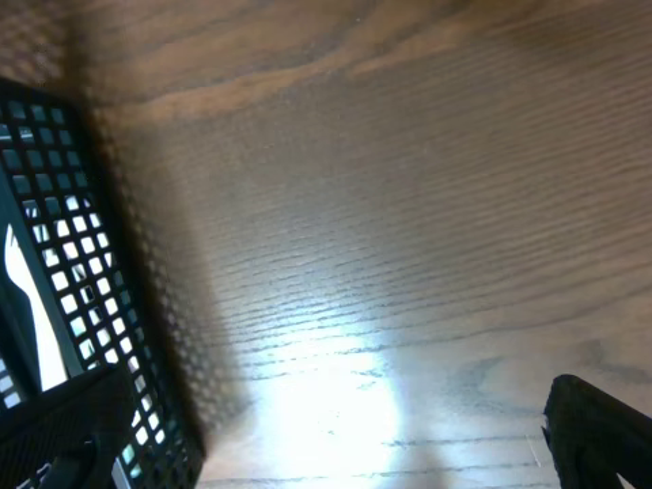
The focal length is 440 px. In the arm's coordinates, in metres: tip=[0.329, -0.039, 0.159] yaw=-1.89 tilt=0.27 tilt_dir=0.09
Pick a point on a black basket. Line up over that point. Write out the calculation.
Black basket: pixel (6, 196)
Going straight down, the gripper lands at: (368, 249)
Error right in the image ≈ -0.156 m
Error up in the image ≈ 0.036 m
Image right, in the arm's axes = (cos(yaw), sin(yaw)) = (cos(-1.89), sin(-1.89)) = (-0.314, -0.949)
Image up, in the arm's axes = (-sin(yaw), cos(yaw)) = (0.949, -0.314)
Move = error right × image right + error up × image up = -0.156 × (-0.314, -0.949) + 0.036 × (0.949, -0.314) = (0.083, 0.137) m
Goal = tip + move = (0.329, -0.039) + (0.083, 0.137) = (0.412, 0.098) m
Distance to move = √(0.083² + 0.137²) = 0.160 m
Lined up before moving (within 0.02 m)? 0.160 ≥ 0.02, so no
